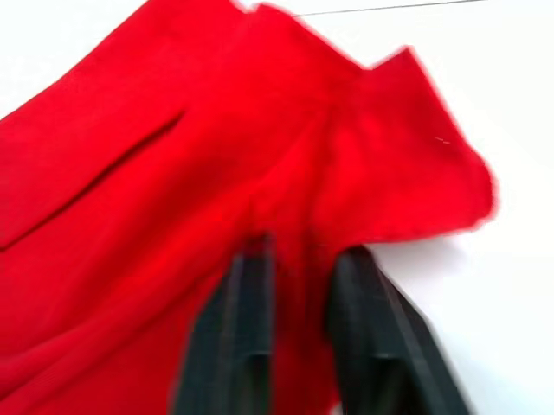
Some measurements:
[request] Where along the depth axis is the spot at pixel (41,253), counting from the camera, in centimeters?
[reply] 10.9
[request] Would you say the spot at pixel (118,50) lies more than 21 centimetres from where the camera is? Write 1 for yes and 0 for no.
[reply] 0
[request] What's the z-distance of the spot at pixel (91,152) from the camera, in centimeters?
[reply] 12.8
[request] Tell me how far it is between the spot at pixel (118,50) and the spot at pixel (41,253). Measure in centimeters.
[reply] 9.3
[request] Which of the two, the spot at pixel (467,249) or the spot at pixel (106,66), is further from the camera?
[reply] spot at pixel (106,66)
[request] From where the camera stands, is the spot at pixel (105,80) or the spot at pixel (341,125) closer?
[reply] spot at pixel (341,125)
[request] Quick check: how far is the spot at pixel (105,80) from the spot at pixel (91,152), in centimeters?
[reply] 3.8
